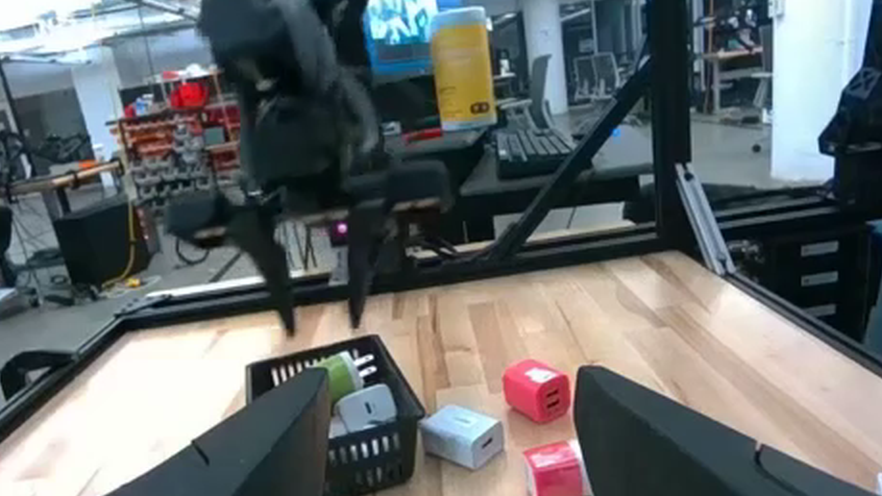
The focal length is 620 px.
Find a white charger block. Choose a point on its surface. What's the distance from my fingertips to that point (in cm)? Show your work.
Where the fingertips would meet: at (457, 389), depth ≈ 11.0 cm
White charger block: at (464, 435), depth ≈ 41.7 cm
Ahead = object depth − fingertip depth = 41.7 − 11.0 = 30.7 cm
Right of the fingertips ≈ 3.3 cm
Down from the fingertips ≈ 8.4 cm
Straight-line distance = √(ahead² + right² + down²) = √(30.7² + 3.3² + 8.4²) = 32.0 cm
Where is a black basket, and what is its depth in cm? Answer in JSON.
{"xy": [369, 458], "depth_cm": 39.2}
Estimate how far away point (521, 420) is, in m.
0.463
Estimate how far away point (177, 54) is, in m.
4.498
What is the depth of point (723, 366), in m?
0.486
